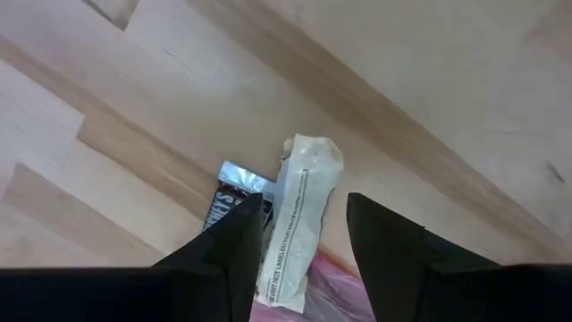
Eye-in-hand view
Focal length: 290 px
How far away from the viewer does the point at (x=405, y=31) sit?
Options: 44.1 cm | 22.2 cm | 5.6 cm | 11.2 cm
11.2 cm
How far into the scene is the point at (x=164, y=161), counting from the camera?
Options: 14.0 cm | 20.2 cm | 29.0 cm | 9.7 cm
14.0 cm
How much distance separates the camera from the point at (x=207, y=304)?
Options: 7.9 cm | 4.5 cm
4.5 cm
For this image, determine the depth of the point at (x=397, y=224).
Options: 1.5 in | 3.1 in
3.1 in
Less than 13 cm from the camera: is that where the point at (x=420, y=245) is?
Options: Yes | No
Yes
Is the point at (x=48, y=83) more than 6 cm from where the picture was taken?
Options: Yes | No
Yes
